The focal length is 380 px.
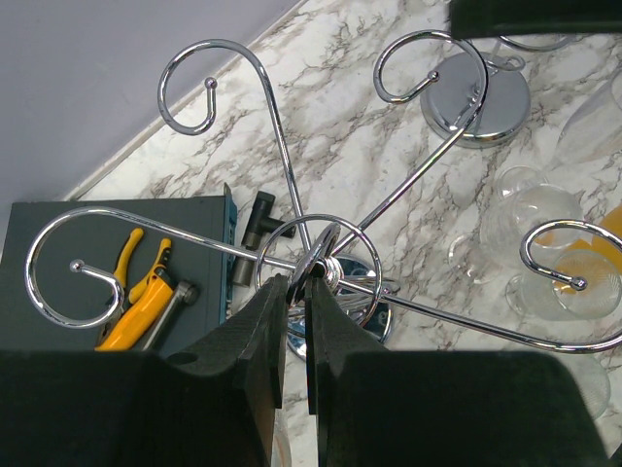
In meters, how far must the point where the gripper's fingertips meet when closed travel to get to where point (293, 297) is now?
0.009

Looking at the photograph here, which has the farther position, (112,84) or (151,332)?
(112,84)

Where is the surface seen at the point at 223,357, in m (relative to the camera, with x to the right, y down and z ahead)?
(-0.017, 0.023, 0.073)

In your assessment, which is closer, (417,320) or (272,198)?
(417,320)

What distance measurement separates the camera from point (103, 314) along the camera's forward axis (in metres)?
0.430

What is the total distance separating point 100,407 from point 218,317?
1.420 feet

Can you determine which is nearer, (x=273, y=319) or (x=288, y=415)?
(x=273, y=319)

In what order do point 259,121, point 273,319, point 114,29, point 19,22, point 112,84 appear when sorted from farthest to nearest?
point 259,121 > point 112,84 > point 114,29 > point 19,22 > point 273,319

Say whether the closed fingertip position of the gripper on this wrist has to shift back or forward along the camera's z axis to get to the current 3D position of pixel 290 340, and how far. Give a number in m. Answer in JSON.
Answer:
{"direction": "forward", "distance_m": 0.317}

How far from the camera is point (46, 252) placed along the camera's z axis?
1.555 ft

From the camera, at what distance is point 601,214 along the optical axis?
0.494m

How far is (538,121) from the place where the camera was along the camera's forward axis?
0.531m

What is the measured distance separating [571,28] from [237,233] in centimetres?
43.7

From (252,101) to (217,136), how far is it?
0.245ft

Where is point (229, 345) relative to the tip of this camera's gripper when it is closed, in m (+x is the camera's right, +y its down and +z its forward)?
(-0.011, 0.004, -0.068)

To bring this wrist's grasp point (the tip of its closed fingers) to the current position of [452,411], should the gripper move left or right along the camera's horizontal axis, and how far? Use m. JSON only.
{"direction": "right", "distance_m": 0.018}

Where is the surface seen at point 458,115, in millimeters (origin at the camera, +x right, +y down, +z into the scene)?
(197, -168, 520)

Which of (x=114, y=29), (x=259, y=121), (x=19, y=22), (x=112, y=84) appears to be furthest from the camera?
(x=259, y=121)

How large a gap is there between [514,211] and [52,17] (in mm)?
486

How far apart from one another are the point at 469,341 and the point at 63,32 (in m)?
0.576

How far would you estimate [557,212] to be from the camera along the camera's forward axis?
0.318 meters

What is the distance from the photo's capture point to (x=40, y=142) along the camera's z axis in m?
0.467

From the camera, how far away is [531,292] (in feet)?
1.501

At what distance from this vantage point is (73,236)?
478mm

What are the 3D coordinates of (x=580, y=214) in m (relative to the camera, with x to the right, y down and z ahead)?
(0.223, -0.020, 0.315)

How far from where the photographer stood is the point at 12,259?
0.475 metres

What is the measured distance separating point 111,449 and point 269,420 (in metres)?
0.080
